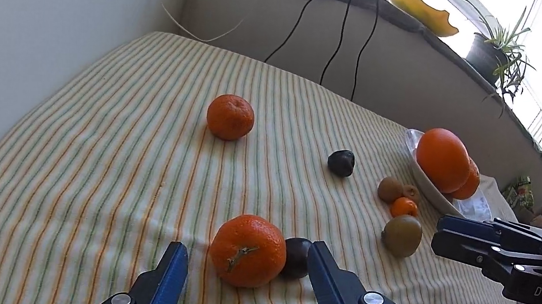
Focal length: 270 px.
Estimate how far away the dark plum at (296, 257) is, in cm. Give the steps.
Actual size ≈ 2.4 cm
Opposite edges: (292, 279), (300, 237)
Size in the image = sqrt((300 - 292)^2 + (279 - 237)^2) = 43 px
Depth = focal length * actual size / size in the image = 270 * 2.4 / 43 = 15.1 cm
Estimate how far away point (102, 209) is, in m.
0.137
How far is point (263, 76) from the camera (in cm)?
34.6
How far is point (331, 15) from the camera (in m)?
0.441
